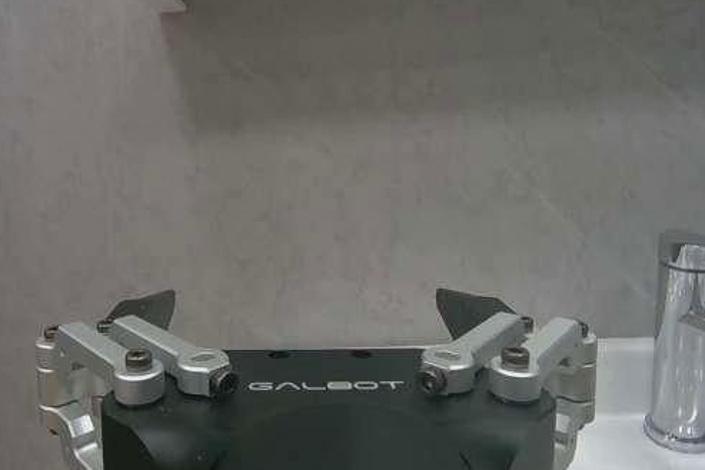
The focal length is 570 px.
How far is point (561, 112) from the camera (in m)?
0.557
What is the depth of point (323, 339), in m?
0.604
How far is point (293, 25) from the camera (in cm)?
57.5
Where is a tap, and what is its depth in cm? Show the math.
Position in the image: (691, 325)
Endpoints: (684, 452), (701, 234)
Size in the image = √((701 − 684)² + (452 − 234)²) = 219 px
Real size ≈ 19.6 cm
Distance = focal length × real size ÷ size in the image = 570 × 19.6 ÷ 219 = 51.0 cm
